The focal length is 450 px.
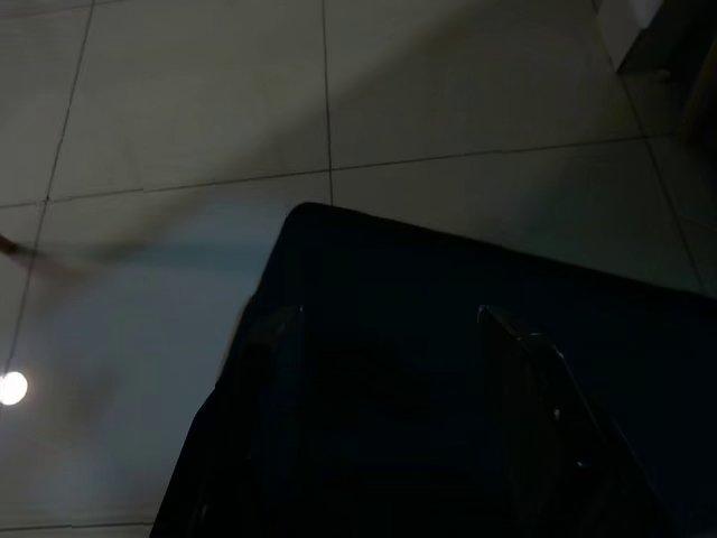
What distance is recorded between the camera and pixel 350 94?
894 mm

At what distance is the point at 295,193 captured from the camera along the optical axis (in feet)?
2.723

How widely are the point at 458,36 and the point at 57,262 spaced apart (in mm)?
896

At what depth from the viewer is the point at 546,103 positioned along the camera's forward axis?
0.864 metres

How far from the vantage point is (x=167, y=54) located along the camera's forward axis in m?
0.952

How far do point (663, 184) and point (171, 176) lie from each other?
0.903 m

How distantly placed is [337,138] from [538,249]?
0.423 metres

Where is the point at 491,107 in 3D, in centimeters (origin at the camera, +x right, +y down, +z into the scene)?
(25.8, -31.1, 86.9)

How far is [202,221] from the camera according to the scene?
0.824 m

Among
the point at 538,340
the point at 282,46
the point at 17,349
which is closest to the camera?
the point at 538,340

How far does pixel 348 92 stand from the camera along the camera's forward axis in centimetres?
89.6

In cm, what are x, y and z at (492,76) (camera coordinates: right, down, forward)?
(26.7, -38.0, 89.0)

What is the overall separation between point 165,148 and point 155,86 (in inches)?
6.19

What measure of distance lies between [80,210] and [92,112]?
22.3 centimetres

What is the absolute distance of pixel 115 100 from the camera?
91.6 centimetres

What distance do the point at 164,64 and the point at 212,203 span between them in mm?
357

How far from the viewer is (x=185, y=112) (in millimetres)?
896

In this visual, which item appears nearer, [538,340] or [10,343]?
[538,340]

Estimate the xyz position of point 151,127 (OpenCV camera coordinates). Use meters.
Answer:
(-0.413, -0.279, 0.888)

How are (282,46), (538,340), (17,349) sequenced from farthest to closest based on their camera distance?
1. (282,46)
2. (17,349)
3. (538,340)

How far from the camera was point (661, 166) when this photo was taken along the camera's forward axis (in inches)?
31.64

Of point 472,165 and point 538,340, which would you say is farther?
point 472,165
